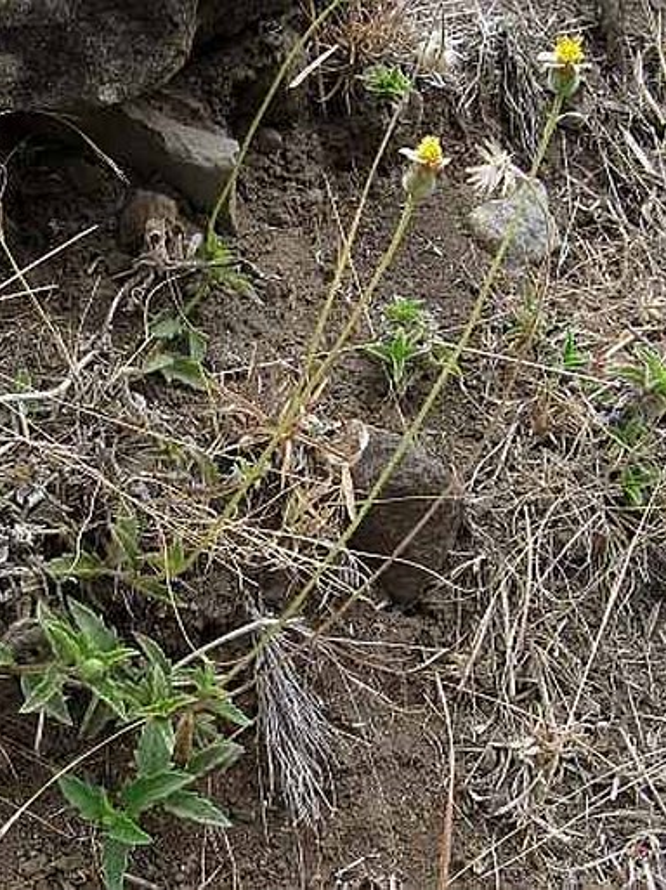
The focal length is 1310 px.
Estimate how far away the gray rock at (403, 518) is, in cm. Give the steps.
Opposite edges: (399, 434), (400, 605)
True size ≈ 6.7 cm
Size in pixels = sqrt((400 - 399)^2 + (605 - 434)^2) = 171 px
Distance from the camera = focal length * true size / size in pixels = 1310 * 6.7 / 171 = 51.3 cm
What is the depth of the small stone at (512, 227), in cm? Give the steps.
Opposite edges: (469, 229), (545, 188)
True size ≈ 4.3 cm
Size in pixels = sqrt((545 - 469)^2 + (229 - 188)^2) = 86 px
Distance from the camera = focal length * true size / size in pixels = 1310 * 4.3 / 86 = 65.5 cm
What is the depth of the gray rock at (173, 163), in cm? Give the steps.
Opposite edges: (81, 118), (237, 217)
True size ≈ 7.8 cm
Size in pixels = sqrt((237 - 81)^2 + (217 - 118)^2) = 185 px
Distance from the camera = focal length * true size / size in pixels = 1310 * 7.8 / 185 = 55.2 cm
